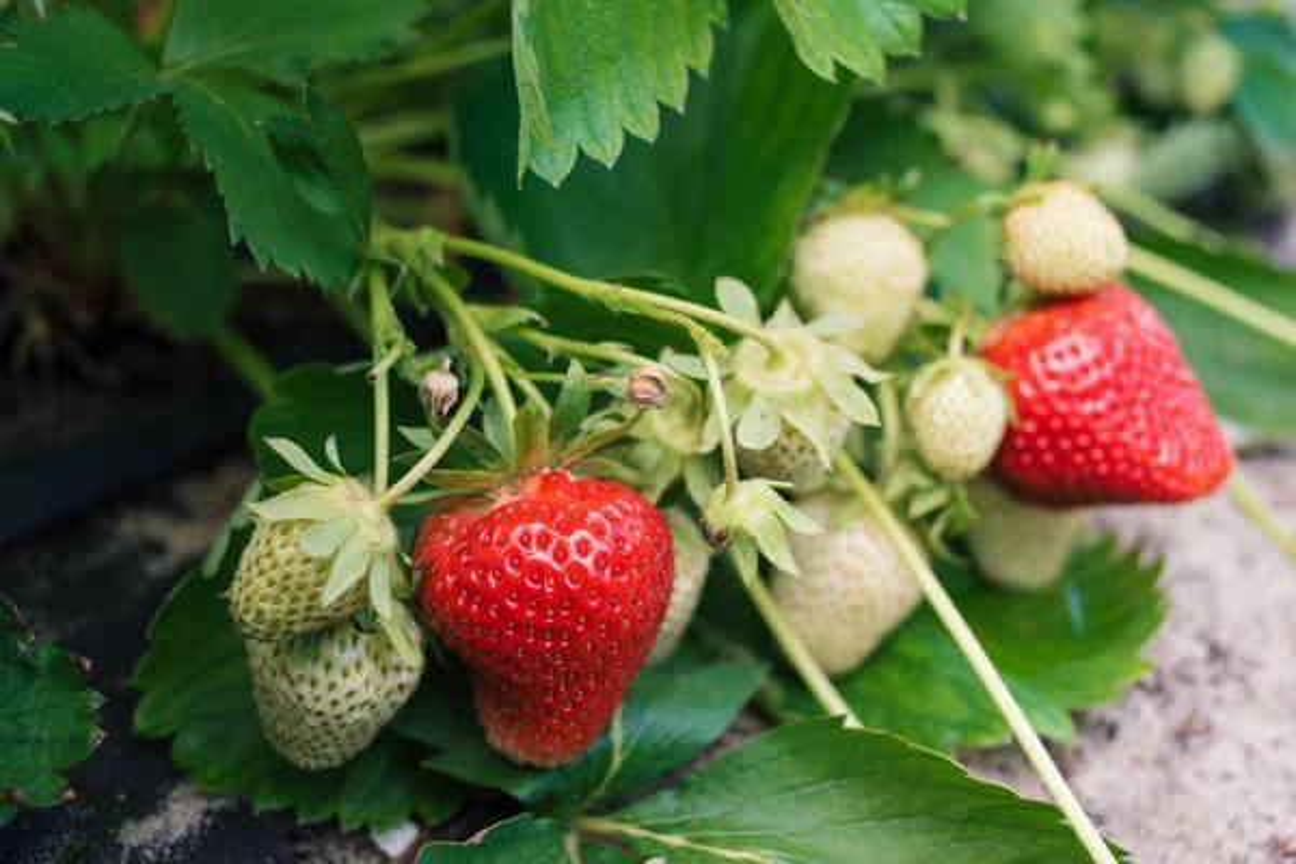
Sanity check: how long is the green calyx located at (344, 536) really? Around 3.6 centimeters long.
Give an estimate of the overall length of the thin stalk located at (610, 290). My estimate is 5.3 centimeters.
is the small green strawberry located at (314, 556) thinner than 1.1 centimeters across no
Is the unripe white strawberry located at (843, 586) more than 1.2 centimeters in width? yes
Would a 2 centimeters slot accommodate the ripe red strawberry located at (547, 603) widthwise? no
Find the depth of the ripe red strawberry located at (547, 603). Roughly 28.3 centimeters from the viewpoint.
